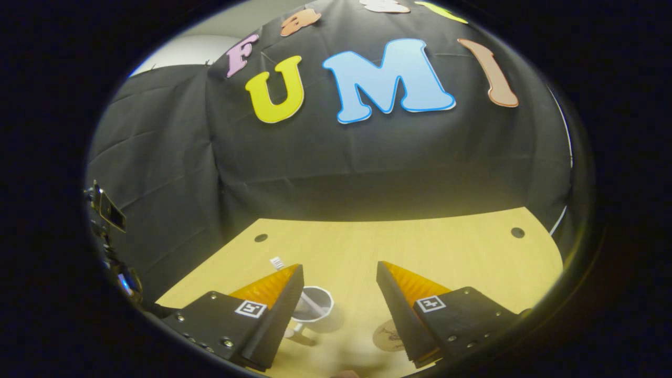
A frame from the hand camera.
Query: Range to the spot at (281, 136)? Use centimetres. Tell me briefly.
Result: The spot at (281, 136) is at a depth of 61.3 centimetres.
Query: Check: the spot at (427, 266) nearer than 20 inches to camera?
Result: Yes.
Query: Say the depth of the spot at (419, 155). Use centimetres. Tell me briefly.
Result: The z-distance from the camera to the spot at (419, 155) is 42.7 centimetres.
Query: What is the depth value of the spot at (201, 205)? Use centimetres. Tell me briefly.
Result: The camera sees the spot at (201, 205) at a depth of 73.9 centimetres.
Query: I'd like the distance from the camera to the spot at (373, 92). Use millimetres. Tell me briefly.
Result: From the lens, the spot at (373, 92) is about 411 millimetres away.
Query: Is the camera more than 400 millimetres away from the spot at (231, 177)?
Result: Yes.
